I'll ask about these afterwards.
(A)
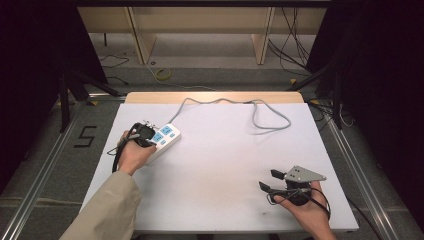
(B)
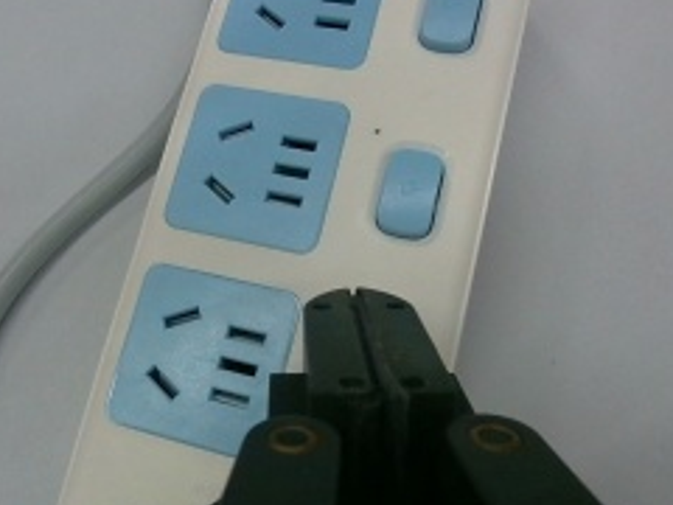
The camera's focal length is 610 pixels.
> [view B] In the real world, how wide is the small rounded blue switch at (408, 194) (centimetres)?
About 1.1 cm
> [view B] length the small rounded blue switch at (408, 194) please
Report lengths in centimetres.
About 1.9 cm
